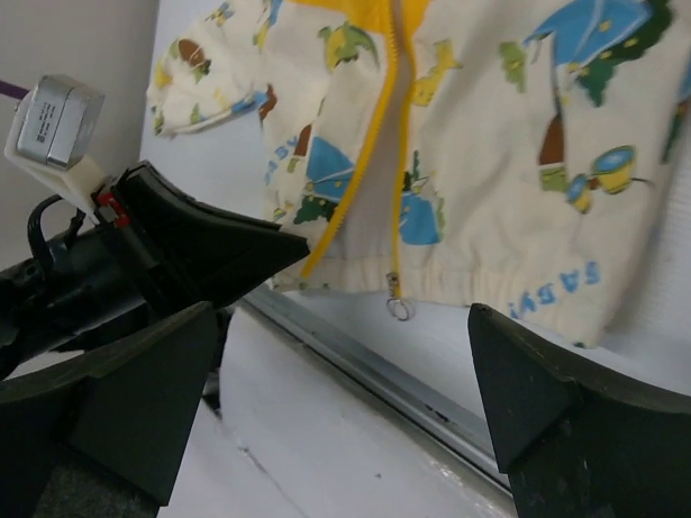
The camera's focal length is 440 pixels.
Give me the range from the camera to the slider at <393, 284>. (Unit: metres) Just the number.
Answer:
0.336
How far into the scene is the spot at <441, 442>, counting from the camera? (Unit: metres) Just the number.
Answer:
0.323
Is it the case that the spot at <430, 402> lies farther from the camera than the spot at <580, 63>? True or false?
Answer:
True.
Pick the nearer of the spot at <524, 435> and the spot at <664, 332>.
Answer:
spot at <524, 435>
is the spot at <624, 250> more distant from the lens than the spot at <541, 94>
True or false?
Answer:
False.
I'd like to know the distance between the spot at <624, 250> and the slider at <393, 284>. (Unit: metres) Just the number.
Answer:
0.161
